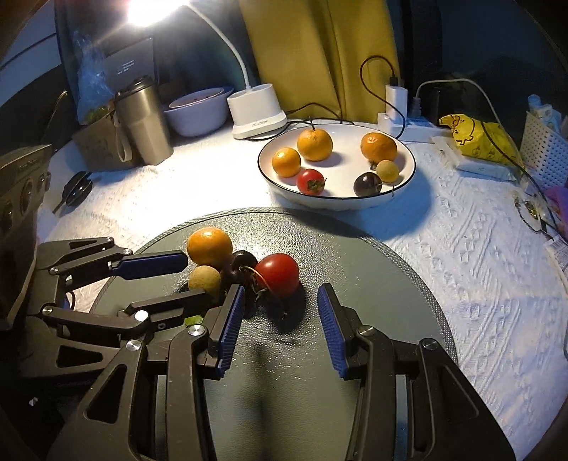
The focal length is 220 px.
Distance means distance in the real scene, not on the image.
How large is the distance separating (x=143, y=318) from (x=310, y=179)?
169 millimetres

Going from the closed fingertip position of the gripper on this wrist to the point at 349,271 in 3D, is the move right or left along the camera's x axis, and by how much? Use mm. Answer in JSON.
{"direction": "right", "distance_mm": 49}

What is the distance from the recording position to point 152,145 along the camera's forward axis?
0.32m

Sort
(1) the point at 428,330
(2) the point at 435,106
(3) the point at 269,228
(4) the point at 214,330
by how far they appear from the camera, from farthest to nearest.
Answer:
(2) the point at 435,106 → (3) the point at 269,228 → (1) the point at 428,330 → (4) the point at 214,330

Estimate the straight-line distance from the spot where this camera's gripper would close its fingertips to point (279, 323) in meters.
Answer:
0.02

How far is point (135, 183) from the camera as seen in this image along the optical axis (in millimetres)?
311

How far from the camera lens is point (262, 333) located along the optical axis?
13.0cm

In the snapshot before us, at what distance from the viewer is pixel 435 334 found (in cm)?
10.5

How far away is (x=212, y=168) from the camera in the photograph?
29.4 cm

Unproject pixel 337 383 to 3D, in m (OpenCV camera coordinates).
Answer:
(0.033, 0.086, 0.101)

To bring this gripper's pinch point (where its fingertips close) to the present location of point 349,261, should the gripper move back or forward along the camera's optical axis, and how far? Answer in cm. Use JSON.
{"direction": "forward", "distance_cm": 2.9}

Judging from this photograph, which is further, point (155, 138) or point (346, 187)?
point (155, 138)

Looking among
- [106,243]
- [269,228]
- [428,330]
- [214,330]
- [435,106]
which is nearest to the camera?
[214,330]

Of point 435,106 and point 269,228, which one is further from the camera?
point 435,106

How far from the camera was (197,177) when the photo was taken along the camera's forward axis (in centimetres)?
28.4

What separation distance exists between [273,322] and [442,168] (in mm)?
276

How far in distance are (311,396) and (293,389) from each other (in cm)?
1.1

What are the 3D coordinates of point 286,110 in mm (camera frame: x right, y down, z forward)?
(12, -244, 392)

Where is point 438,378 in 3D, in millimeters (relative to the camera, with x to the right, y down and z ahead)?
(53, 49, 46)

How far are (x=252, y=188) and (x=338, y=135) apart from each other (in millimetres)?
144

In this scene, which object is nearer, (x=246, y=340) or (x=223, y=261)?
(x=246, y=340)

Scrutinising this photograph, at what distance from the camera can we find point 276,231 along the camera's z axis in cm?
19.0

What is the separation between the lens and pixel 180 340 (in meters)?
0.07

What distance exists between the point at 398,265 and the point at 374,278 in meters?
0.02

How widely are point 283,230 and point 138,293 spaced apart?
0.15 meters

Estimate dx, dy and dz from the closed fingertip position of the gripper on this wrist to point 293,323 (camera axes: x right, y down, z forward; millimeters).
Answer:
(7, 22, 3)

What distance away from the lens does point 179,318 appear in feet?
0.35
